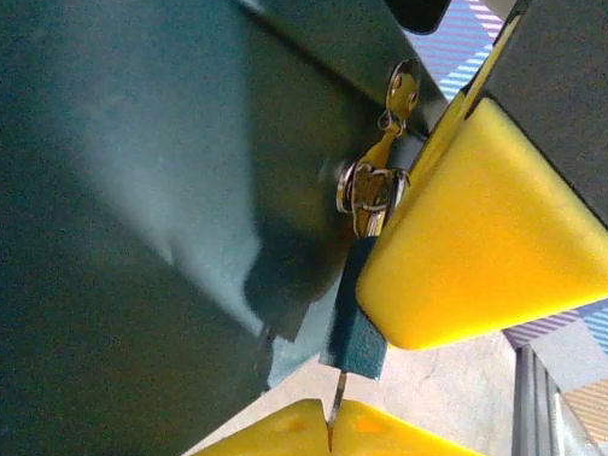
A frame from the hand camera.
[INFO] point-to-point distance the point at (x=594, y=16)–the tiny dark bluish-grey padlock at (x=356, y=326): 2.4 in
[INFO] the tiny dark bluish-grey padlock at (x=356, y=326) distance from lens: 3.1 in
[INFO] the point at (x=392, y=117)/the point at (x=461, y=380) farther from lens: the point at (x=461, y=380)
[INFO] the point at (x=391, y=332) camera range: 3.0 in
[INFO] real distance the point at (x=392, y=117) to the point at (x=391, y=332): 2.0 in
[INFO] lens-to-point at (x=594, y=16) distance: 2.8 in
[INFO] camera depth of the point at (x=272, y=216): 3.2 in
[INFO] camera depth of the point at (x=305, y=422): 3.2 in
